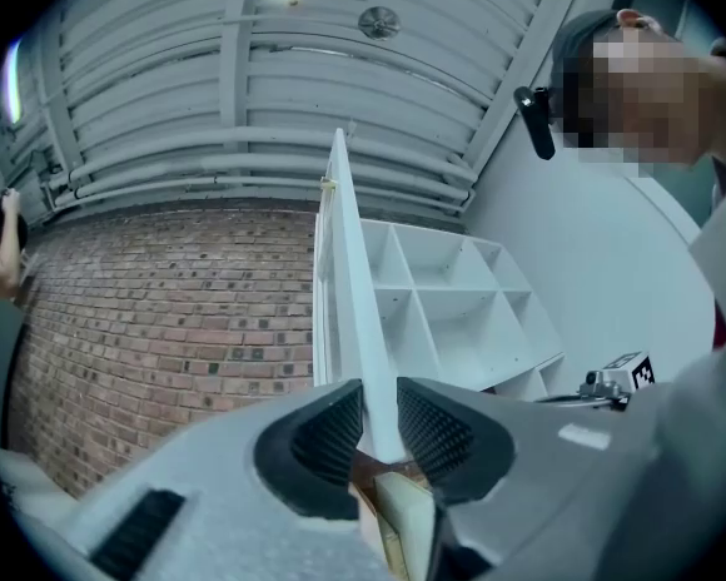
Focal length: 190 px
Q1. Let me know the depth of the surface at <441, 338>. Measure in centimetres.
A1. 75

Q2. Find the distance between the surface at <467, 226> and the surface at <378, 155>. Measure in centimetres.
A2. 106

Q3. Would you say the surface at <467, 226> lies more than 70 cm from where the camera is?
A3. yes

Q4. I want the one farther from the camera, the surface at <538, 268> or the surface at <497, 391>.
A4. surface at <538, 268>

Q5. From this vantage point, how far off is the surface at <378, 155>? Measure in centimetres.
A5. 100

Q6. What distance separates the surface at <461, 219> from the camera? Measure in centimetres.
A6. 162

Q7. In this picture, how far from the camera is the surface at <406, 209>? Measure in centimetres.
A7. 143

